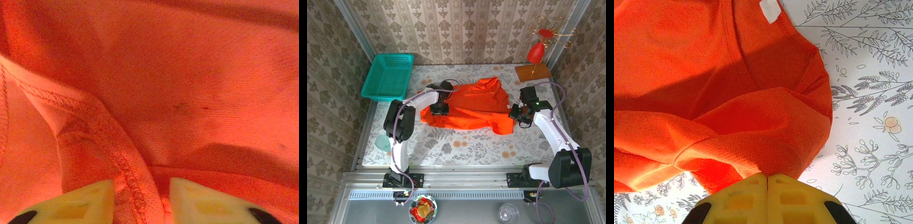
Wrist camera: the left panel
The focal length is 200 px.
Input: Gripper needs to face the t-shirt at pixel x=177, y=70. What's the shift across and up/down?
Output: Right: 17 millimetres / up: 51 millimetres.
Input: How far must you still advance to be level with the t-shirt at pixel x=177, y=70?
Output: 25 millimetres.
